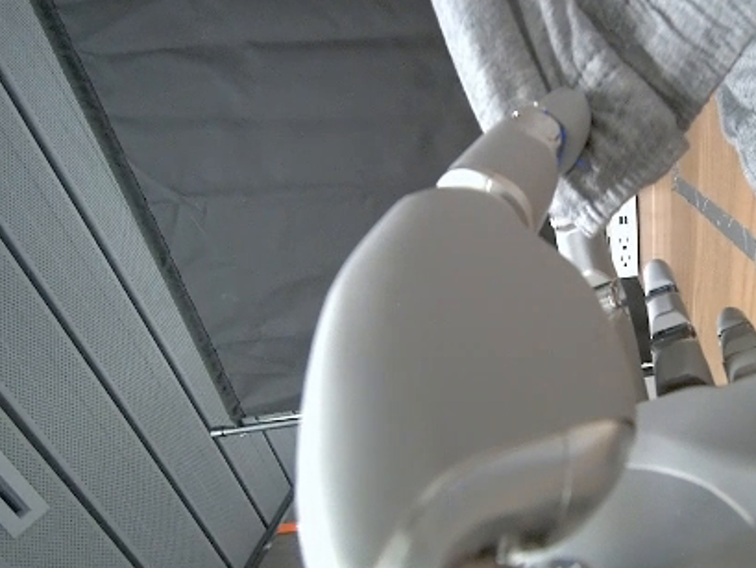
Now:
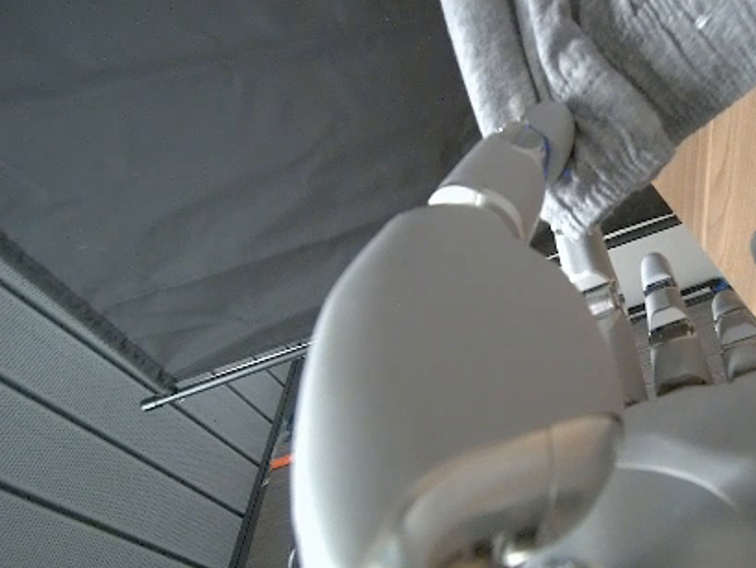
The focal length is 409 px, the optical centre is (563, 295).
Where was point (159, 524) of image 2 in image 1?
[165, 560]
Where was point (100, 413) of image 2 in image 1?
[161, 436]
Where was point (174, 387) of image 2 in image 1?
[241, 421]
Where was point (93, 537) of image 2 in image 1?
[110, 555]
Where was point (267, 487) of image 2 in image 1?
[268, 551]
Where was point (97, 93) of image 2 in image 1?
[277, 198]
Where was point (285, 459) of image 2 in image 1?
[292, 524]
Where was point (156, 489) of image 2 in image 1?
[175, 522]
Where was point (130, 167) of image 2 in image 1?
[278, 247]
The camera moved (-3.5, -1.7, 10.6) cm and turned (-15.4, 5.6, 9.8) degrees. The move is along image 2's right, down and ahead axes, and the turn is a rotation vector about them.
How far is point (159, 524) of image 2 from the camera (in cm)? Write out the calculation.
Same point in image 1: (165, 560)
Lens distortion: small, but non-square pixels can throw off triangulation
Depth by eye ≈ 121.7 cm
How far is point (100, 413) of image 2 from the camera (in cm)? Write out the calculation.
Same point in image 1: (161, 436)
Lens distortion: small, but non-square pixels can throw off triangulation
Depth by eye ≈ 113.5 cm
